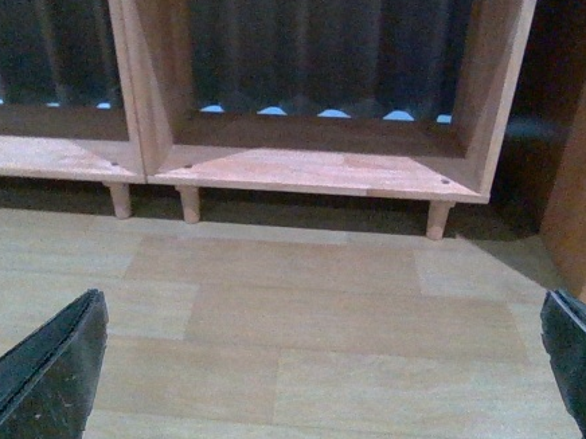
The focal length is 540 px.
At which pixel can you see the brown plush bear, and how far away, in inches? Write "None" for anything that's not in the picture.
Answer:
None
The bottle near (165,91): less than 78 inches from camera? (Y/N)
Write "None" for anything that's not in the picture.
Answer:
None
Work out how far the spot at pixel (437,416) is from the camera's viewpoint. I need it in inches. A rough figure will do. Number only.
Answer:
27
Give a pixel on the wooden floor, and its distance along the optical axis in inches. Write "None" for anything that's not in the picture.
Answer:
(304,251), 37 inches
